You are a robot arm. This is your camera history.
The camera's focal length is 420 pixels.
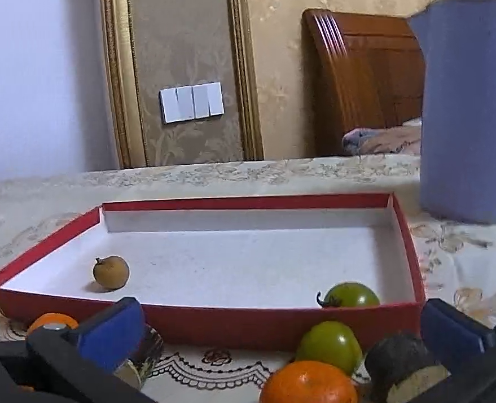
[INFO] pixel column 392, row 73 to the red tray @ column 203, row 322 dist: 136.3 cm
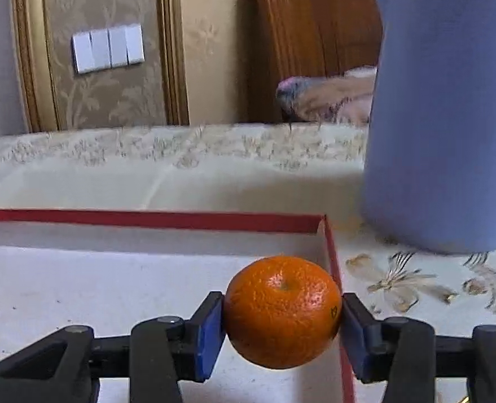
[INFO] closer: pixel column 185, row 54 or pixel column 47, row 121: pixel column 47, row 121
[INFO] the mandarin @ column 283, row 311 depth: 12.3 cm
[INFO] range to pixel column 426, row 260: 29.3 cm
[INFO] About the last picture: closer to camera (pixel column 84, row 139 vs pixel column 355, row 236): pixel column 355, row 236
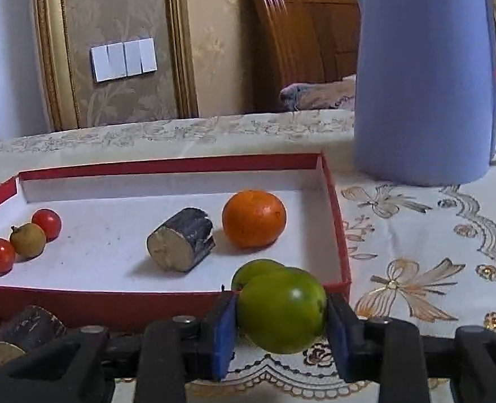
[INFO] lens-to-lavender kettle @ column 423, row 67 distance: 34.2 cm
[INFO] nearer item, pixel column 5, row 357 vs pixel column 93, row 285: pixel column 5, row 357
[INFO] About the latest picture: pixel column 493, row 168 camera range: 39.0 cm
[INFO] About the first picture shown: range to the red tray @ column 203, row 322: 24.1 cm
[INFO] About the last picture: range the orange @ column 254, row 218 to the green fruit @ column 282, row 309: 15.4 cm
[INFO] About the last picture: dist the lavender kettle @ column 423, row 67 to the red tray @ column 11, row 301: 37.1 cm
